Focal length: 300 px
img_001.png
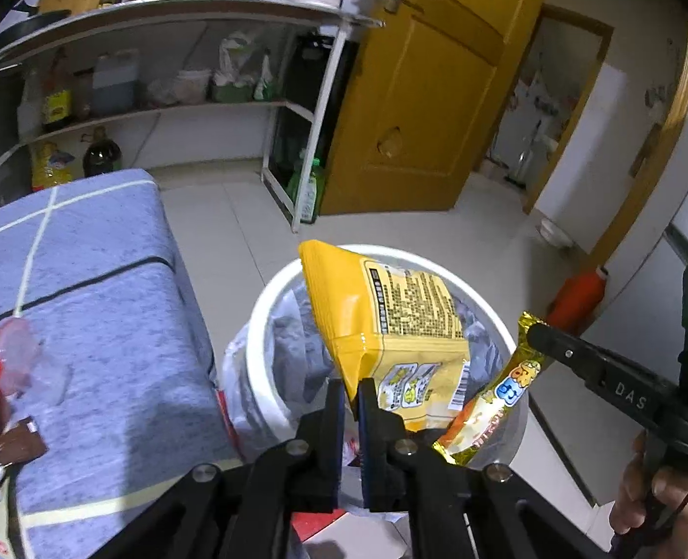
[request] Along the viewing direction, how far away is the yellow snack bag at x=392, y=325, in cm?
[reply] 12.6 centimeters
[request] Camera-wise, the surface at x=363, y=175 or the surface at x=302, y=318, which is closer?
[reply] the surface at x=302, y=318
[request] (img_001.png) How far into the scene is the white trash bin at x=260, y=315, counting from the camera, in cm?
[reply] 20.6 centimeters
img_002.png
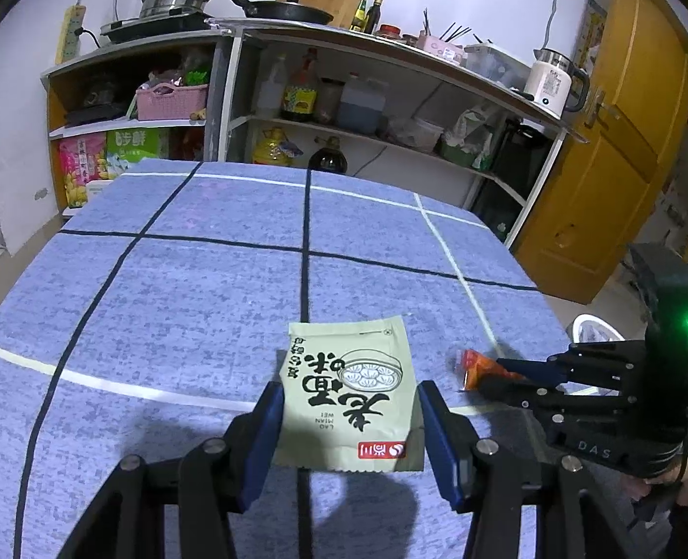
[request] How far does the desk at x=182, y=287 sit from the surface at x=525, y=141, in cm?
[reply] 140.2 centimeters
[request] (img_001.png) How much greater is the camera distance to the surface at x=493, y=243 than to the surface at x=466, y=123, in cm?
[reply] 28.3 centimeters
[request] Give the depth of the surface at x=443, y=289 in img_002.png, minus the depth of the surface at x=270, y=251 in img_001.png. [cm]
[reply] -62.4 centimeters
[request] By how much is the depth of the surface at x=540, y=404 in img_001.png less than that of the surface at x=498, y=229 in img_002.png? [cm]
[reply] 44.3 centimeters
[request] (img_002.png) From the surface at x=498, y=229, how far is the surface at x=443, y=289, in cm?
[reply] 99.9 centimeters
